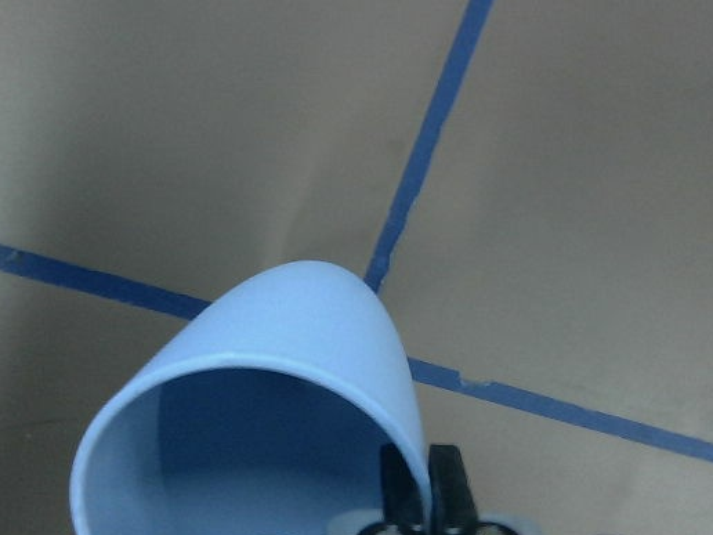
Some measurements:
Operator: Looking at the image, how far left or right of the fingertips is the cup at (246, 434) in centimeters?
Robot: Left: 5.2 cm
Operator: how far ahead of the gripper tips is the cup at (246, 434) along its axis
In centimeters, please.
Robot: Roughly 4.6 cm
